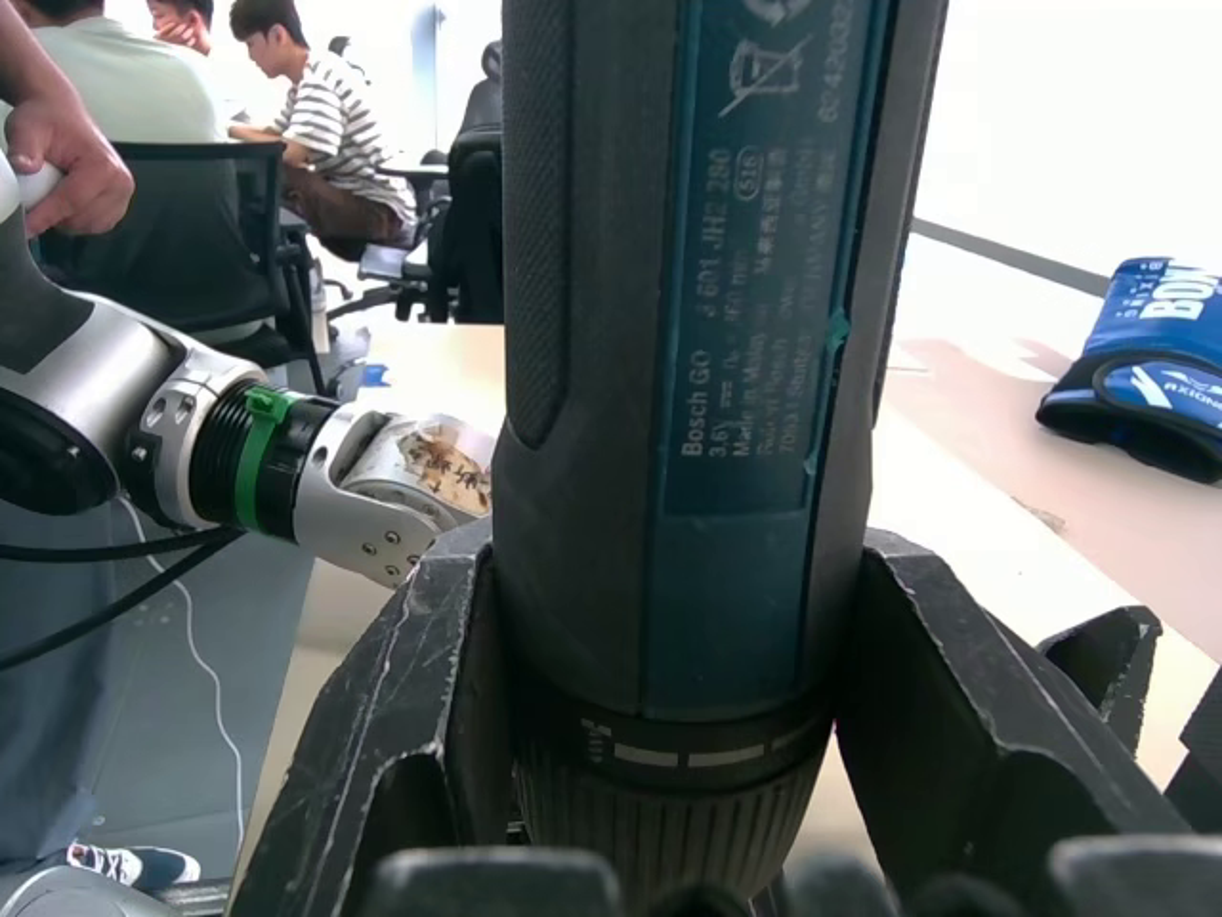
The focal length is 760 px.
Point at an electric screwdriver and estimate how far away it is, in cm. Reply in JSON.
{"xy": [711, 153], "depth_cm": 5.5}
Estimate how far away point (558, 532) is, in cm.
6.6
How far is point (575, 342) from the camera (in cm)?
6.0
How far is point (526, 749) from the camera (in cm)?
8.1
